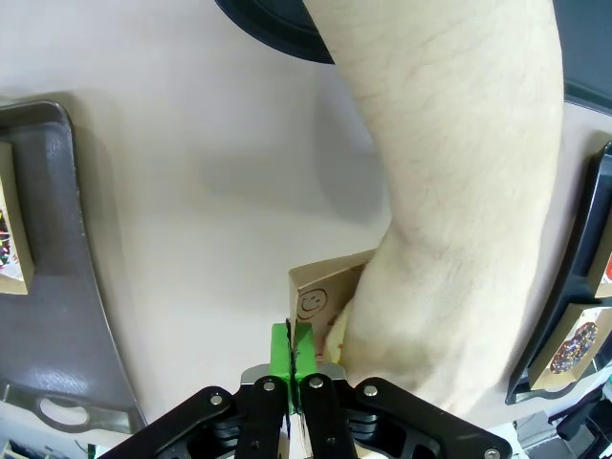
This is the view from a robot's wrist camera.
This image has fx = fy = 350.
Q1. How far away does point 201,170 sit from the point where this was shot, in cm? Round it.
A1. 26cm, roughly.

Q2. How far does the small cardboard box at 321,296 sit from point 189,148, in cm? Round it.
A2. 17cm or so.

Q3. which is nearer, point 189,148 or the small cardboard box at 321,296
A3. The small cardboard box at 321,296 is closest.

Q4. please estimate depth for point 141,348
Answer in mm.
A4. Roughly 328mm from the viewpoint.

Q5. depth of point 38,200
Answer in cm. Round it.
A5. About 25cm from the camera.

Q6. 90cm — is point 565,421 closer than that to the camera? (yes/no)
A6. no

